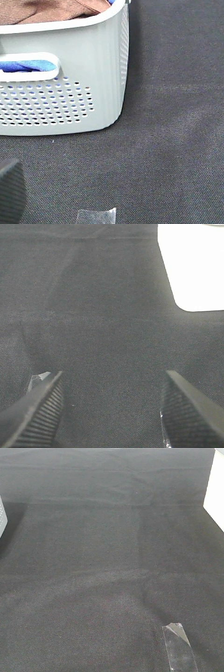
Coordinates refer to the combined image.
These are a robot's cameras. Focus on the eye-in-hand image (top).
Forward gap along the gripper's pointing direction between gripper tips and the grey perforated basket at column 60, row 102 in inches? Roughly is fine.

Looking down the gripper's axis, the fingertips are behind the grey perforated basket at column 60, row 102 by 9 inches.

Is the robot's tool lined up with the grey perforated basket at column 60, row 102, allowing 2 inches of error? Yes or no?

no

